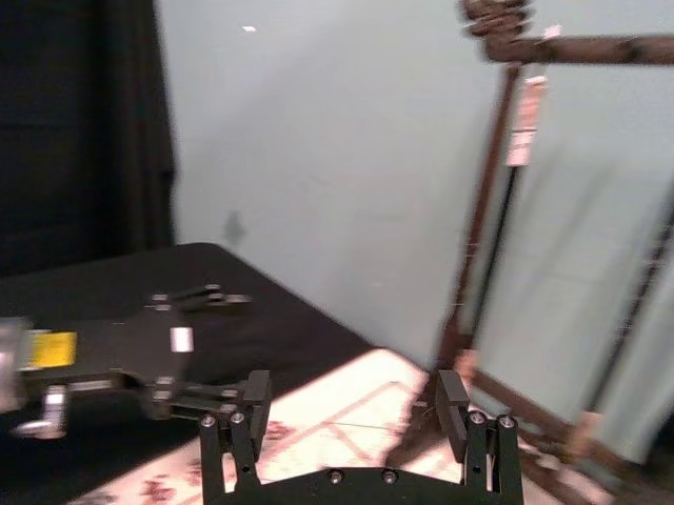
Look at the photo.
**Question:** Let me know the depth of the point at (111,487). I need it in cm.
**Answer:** ~31.0 cm

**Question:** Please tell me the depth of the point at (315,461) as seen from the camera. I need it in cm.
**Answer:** ~35.1 cm

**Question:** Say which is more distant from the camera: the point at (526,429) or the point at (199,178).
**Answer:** The point at (199,178)

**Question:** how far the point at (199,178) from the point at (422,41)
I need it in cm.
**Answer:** ~51.1 cm

